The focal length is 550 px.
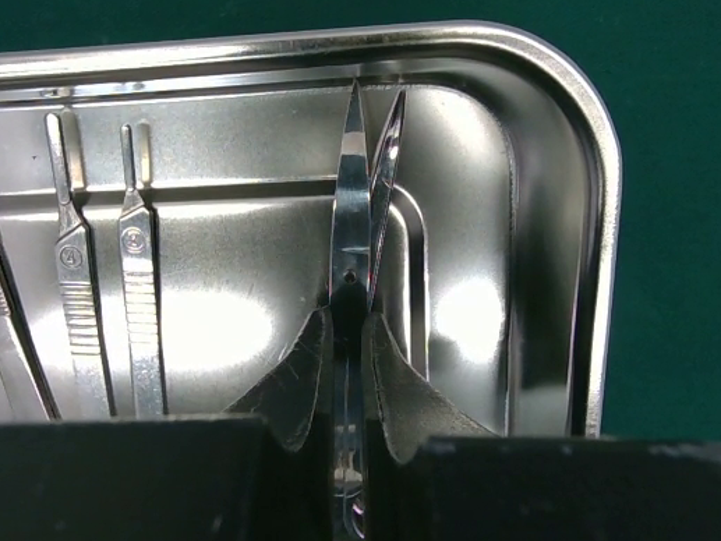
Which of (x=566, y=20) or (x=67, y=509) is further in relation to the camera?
(x=566, y=20)

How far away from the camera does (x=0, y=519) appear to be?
0.100ft

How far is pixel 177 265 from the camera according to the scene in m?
0.151

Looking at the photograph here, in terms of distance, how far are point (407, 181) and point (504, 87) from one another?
33mm

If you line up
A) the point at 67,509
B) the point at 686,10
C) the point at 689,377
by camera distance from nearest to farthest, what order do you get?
the point at 67,509
the point at 686,10
the point at 689,377

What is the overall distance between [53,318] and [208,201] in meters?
0.059

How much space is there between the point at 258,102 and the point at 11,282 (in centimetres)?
8.9

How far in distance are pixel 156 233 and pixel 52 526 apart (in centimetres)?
12.7

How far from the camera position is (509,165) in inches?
5.52

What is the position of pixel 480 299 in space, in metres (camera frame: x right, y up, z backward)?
(0.033, -0.008, -0.151)

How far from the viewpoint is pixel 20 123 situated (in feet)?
0.463

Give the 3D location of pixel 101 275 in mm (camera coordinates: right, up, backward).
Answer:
(-73, -1, -153)

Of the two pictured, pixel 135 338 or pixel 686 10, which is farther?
pixel 135 338

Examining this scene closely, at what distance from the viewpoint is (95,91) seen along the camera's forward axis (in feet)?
0.443

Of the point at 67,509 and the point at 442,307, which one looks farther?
the point at 442,307

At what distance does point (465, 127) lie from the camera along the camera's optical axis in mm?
138

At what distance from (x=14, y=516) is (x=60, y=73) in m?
0.113

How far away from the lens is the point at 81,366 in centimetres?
16.1

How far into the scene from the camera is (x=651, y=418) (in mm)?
160

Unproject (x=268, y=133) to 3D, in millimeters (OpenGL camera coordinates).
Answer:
(-24, 35, -140)

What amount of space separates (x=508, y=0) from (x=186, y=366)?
0.427 feet

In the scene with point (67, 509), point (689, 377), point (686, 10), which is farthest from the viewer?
point (689, 377)

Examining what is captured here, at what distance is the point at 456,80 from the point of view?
5.17 inches
